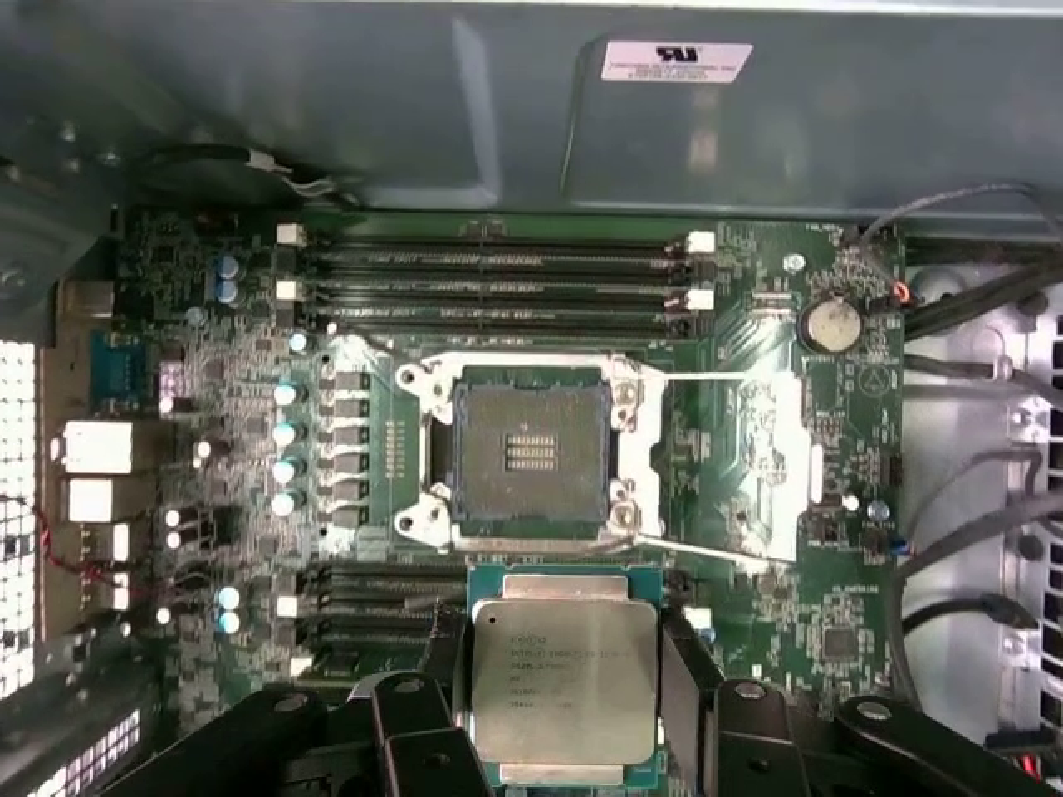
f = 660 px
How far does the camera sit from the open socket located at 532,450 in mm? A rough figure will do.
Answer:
around 251 millimeters
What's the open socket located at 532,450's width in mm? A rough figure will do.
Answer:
around 86 millimeters
